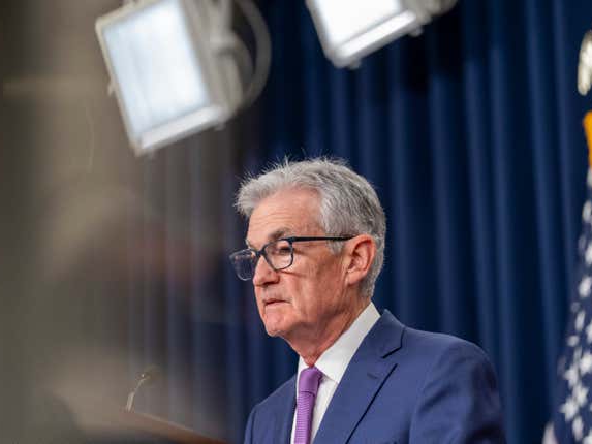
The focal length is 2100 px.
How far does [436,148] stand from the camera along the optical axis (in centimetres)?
826

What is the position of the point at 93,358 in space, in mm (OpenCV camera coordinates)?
(-988, 668, 10253)

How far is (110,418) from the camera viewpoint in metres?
3.96

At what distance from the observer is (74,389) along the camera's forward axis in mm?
10144

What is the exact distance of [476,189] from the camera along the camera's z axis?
7955 mm

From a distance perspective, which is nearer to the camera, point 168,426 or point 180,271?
point 168,426

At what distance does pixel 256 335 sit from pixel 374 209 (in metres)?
4.88

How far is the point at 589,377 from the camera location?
245 inches

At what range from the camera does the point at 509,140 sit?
780cm

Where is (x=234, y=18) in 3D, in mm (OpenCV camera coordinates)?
(-292, -960, 9892)

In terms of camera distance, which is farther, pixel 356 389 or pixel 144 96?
pixel 144 96

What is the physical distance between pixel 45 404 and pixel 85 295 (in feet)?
20.6

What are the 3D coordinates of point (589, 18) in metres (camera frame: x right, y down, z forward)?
(1.05, -0.73, 7.51)

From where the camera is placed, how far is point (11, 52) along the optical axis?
1074cm

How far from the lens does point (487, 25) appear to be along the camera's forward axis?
814 centimetres

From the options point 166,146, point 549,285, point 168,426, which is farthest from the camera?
point 166,146

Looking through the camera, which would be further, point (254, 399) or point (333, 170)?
point (254, 399)

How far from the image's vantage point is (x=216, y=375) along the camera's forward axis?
9.74 metres

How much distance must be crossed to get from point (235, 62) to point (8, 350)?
208 cm

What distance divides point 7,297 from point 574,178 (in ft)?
13.3

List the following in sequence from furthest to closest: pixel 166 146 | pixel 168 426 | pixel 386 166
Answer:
pixel 166 146 → pixel 386 166 → pixel 168 426

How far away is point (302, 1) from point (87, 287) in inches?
77.8

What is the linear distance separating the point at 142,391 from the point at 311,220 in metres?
5.58
